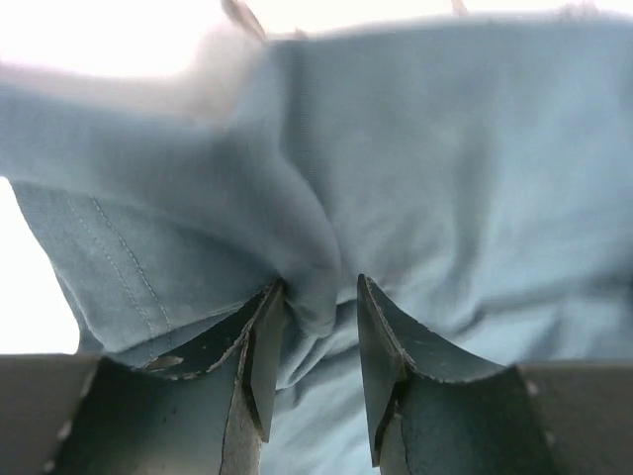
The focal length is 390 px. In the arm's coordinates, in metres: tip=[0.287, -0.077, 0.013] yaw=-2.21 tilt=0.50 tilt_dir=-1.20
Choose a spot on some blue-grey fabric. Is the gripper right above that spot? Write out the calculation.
Blue-grey fabric: pixel (449, 162)
Where the gripper would land: (317, 287)
Error right in the picture ≈ 0.061 m
Error up in the picture ≈ 0.040 m
Picture right, in the arm's axes = (cos(yaw), sin(yaw)) = (cos(-2.21), sin(-2.21)) = (-0.597, -0.803)
Picture up, in the arm's axes = (-sin(yaw), cos(yaw)) = (0.803, -0.597)
Move = error right * picture right + error up * picture up = 0.061 * (-0.597, -0.803) + 0.040 * (0.803, -0.597) = (-0.004, -0.073) m
Goal = tip + move = (0.287, -0.077) + (-0.004, -0.073) = (0.283, -0.150) m
Distance to move = sqrt((-0.004)^2 + (-0.073)^2) = 0.073 m
Lined up (within 0.02 m)? 0.073 >= 0.02, so no
